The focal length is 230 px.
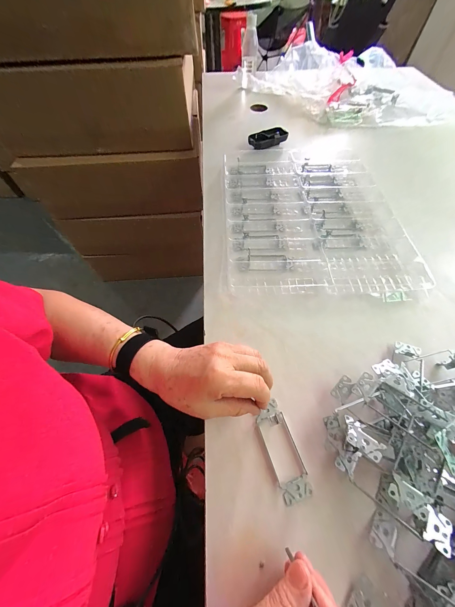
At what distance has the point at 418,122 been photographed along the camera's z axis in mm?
679

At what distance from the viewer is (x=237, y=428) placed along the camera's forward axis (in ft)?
0.96

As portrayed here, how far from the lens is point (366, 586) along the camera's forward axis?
0.712 ft

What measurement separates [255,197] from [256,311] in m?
0.29

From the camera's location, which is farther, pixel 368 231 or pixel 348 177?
pixel 348 177

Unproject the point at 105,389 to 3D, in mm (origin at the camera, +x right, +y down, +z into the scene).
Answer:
(-198, 140, 371)

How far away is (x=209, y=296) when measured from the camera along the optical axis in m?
0.39

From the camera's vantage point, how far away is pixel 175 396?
24.5 centimetres

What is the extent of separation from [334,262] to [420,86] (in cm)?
77.3

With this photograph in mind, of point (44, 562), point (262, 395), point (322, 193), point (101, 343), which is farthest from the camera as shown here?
point (322, 193)

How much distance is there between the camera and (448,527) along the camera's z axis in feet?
0.72

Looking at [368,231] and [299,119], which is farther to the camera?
[299,119]

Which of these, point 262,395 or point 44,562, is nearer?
point 44,562

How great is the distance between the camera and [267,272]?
41.6cm

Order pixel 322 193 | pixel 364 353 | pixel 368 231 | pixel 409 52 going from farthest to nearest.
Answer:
pixel 409 52 → pixel 322 193 → pixel 368 231 → pixel 364 353

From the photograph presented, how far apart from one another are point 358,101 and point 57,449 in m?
1.08

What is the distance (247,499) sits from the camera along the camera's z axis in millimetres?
258

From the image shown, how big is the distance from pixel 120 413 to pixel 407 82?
1.22 m

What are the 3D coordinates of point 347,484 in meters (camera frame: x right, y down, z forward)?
(0.135, 0.203, 0.256)

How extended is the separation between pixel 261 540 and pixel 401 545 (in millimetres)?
146

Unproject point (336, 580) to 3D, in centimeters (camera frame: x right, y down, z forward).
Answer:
(10.6, 26.8, 22.1)

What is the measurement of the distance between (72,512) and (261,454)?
19.4cm

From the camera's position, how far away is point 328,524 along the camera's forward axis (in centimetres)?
24.2
